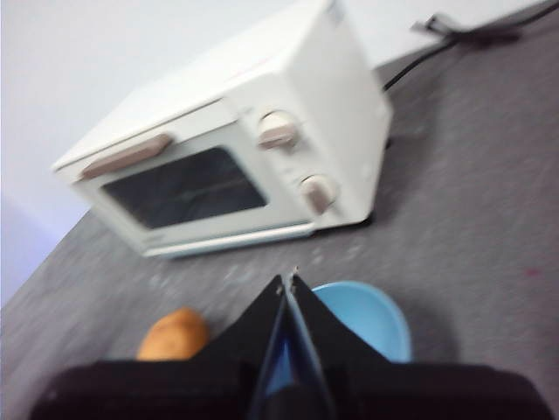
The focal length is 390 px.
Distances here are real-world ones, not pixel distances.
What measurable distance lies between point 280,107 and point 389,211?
0.595ft

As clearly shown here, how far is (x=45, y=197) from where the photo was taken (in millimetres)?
1122

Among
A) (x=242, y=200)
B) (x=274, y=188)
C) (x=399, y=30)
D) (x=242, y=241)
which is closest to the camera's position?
(x=274, y=188)

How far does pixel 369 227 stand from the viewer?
433 mm

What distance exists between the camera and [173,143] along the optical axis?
40.2 centimetres

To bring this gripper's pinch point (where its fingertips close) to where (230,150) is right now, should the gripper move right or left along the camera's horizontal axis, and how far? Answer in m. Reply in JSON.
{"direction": "left", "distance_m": 0.056}

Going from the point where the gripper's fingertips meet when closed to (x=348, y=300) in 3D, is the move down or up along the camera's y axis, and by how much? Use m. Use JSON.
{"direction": "down", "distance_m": 0.049}

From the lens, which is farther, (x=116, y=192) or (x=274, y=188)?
(x=116, y=192)

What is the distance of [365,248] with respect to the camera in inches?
16.23

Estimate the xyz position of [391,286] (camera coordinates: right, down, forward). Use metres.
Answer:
(0.096, 0.071, 0.361)

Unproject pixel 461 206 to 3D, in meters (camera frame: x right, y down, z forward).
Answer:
(0.172, -0.002, 0.388)

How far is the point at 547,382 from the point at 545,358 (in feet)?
0.06

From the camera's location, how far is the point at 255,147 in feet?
1.23

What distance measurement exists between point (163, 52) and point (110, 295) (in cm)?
49.3

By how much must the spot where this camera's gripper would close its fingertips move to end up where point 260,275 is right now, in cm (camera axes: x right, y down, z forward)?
(-3.1, 5.3, 33.4)

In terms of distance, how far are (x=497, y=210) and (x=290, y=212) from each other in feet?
0.66

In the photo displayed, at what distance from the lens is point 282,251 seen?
0.48 meters

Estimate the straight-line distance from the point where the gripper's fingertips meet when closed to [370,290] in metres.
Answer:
0.18

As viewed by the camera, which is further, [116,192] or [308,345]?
[116,192]

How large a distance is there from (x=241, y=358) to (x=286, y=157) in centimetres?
29.7

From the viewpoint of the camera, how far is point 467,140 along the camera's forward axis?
0.46 m

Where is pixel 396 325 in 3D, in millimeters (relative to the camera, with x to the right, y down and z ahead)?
(77, 82, 276)

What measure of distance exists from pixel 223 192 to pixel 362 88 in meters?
0.20

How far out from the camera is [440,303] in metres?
0.32

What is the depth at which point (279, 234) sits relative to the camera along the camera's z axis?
0.46m

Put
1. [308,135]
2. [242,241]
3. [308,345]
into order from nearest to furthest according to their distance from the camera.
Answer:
1. [308,345]
2. [308,135]
3. [242,241]

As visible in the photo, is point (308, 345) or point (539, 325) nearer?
point (308, 345)
